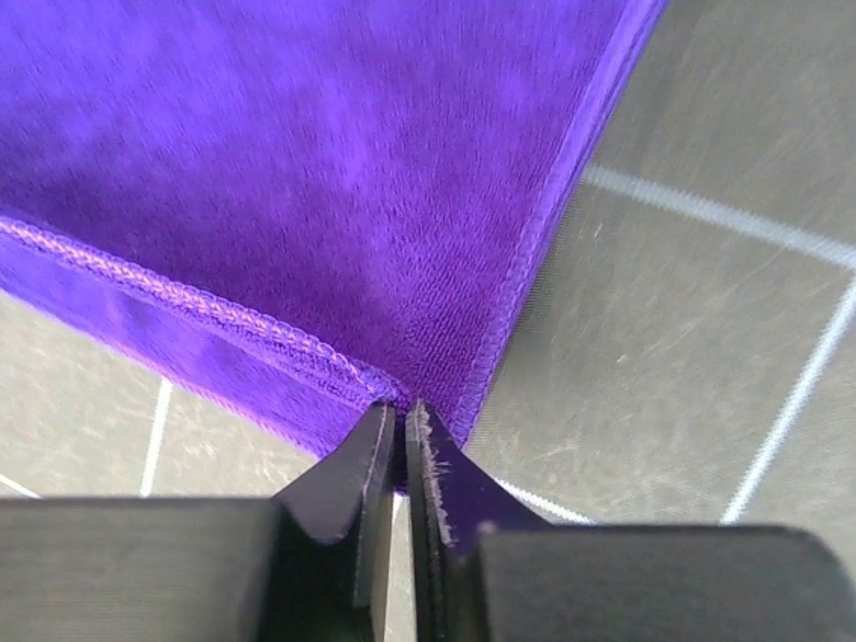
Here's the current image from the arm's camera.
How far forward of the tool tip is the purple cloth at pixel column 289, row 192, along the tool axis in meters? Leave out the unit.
0.083
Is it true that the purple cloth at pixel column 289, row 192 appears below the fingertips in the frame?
no
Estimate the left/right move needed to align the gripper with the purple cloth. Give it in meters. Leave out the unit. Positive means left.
0.038
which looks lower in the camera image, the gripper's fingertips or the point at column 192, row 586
the point at column 192, row 586
